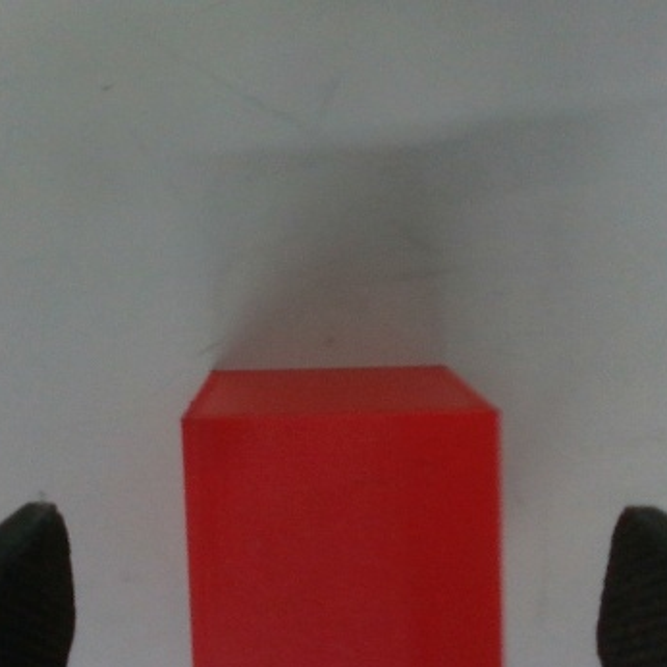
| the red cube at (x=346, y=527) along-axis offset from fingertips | 1 centimeter. |
